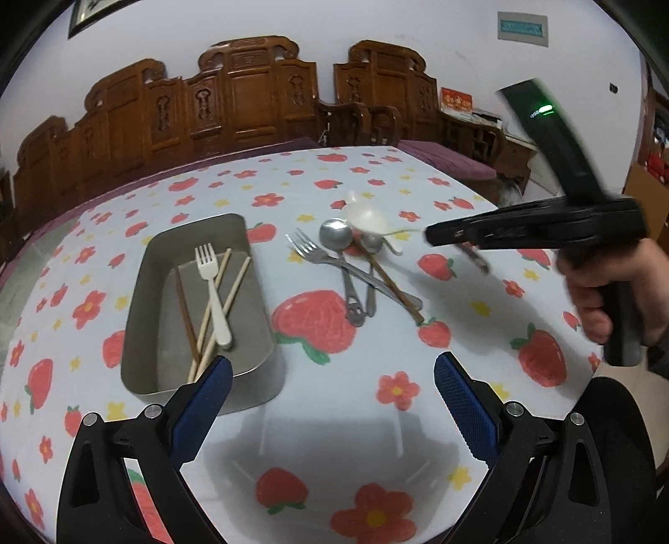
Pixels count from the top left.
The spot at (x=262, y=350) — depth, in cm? About 21.4 cm.
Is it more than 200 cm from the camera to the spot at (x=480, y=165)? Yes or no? No.
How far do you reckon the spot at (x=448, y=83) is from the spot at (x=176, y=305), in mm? About 1930 mm.
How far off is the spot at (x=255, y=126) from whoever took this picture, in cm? About 107.7 cm.
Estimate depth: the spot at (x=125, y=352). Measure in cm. About 14.1 cm.
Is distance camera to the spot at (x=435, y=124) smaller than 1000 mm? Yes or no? No.
